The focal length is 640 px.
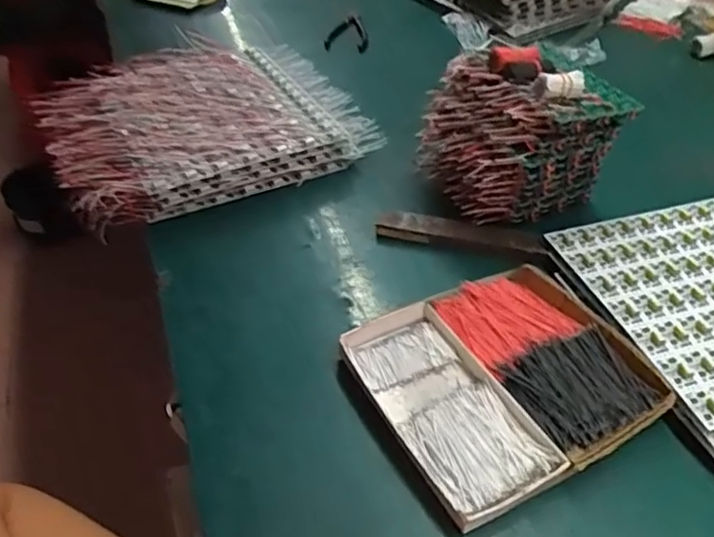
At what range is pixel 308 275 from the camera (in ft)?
2.08

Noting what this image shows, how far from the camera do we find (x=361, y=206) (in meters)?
0.73

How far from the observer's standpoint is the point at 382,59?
1098 millimetres

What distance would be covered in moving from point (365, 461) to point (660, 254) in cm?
34.6

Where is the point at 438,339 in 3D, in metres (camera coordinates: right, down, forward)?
(0.071, 0.062, 0.559)

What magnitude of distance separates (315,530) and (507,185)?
0.37 meters

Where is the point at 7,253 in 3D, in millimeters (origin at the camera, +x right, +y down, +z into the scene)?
(-951, -40, 1747)

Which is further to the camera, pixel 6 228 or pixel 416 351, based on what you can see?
pixel 6 228

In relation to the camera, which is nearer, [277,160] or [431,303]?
[431,303]

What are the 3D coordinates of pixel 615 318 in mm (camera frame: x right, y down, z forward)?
(222, 43, 552)

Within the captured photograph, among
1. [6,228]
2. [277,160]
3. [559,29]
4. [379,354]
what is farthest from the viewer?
[6,228]

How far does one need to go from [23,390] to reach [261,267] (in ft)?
3.27

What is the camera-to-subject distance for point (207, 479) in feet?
1.54

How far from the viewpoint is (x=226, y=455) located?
480 millimetres

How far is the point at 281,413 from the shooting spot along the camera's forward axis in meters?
0.51

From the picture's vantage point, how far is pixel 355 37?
107.6 cm

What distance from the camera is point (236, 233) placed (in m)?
0.70

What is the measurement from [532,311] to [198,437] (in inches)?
11.88

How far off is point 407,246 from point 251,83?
0.34 m

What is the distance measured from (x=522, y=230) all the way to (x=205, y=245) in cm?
33.3

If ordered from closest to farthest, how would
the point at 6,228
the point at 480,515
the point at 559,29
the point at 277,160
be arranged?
the point at 480,515 → the point at 277,160 → the point at 559,29 → the point at 6,228

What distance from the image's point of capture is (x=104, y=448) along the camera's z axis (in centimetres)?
133.8

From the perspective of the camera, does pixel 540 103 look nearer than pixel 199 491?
No
